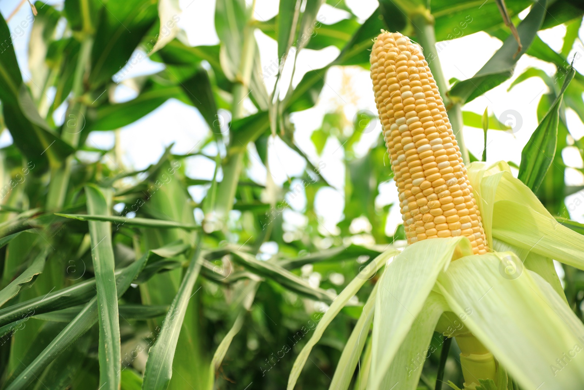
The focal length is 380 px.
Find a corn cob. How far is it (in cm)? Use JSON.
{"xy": [423, 146], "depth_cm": 23.6}
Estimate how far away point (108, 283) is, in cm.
24.3
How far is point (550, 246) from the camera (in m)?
0.218
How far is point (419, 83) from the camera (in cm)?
24.4
